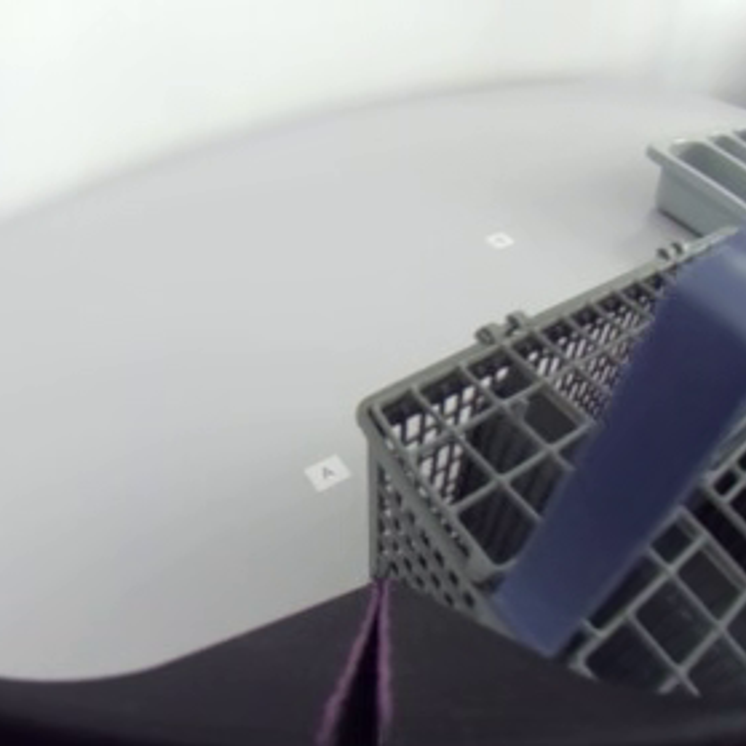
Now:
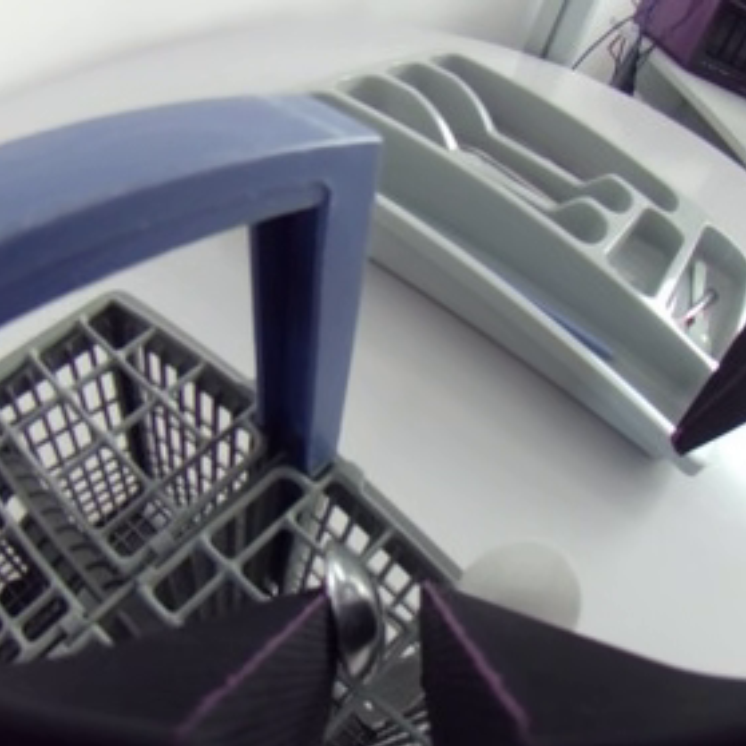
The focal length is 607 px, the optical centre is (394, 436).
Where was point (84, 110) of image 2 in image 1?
[486, 123]
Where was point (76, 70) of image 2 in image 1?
[458, 89]
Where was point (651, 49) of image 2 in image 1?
out of view
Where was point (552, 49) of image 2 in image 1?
out of view
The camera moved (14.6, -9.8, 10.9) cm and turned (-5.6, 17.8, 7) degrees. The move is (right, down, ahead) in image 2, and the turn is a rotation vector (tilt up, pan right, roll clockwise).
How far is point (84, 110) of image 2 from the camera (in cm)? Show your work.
Match in image 1: (486, 123)
Lens distortion: too large to triangulate
Depth ≈ 41.3 cm
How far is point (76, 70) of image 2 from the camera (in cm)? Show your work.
Match in image 1: (458, 89)
Lens distortion: too large to triangulate
Depth ≈ 45.3 cm
